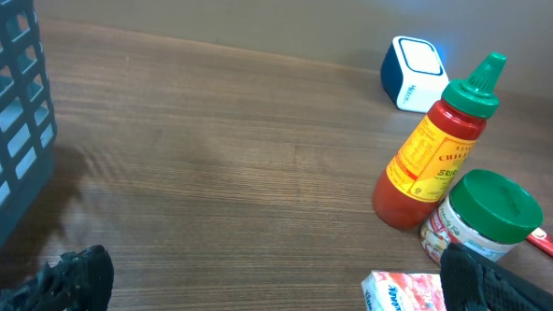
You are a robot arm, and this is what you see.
- Estimate depth: the spot at pixel (184, 296). (Unit: centimetres) A rough figure will do.
- Its depth is about 23 cm.
- Are the camera and the spot at pixel (384, 175) separated by more than 40 cm? (Y/N)
- N
- Where along the depth axis is the spot at pixel (486, 292), counting from the camera (centimetres)? A rough figure will do.
- It's about 7 cm away.
- The spot at pixel (74, 249) and the spot at pixel (350, 74): which of them is farther from the lens?
- The spot at pixel (350, 74) is deeper.
- Who's closer to the camera, the spot at pixel (248, 113) or the spot at pixel (410, 106)?
- The spot at pixel (248, 113), I think.
